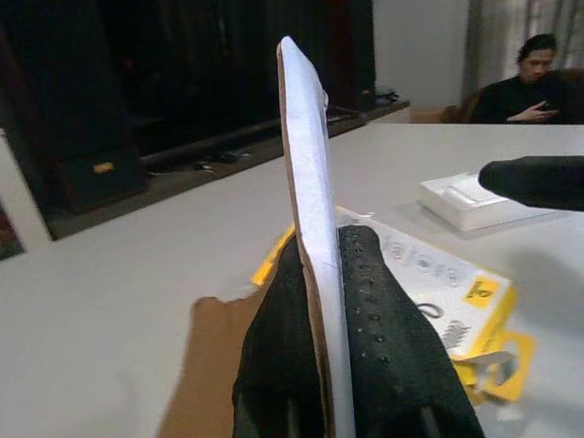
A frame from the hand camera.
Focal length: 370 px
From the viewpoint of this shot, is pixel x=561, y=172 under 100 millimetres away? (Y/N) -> N
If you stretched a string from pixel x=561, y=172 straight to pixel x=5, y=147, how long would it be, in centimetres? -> 103.5 centimetres
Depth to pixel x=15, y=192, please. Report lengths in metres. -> 0.866 metres
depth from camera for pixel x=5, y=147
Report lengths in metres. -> 0.835 metres
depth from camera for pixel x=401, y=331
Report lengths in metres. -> 0.061 metres
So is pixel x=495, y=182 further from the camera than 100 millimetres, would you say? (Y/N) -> Y
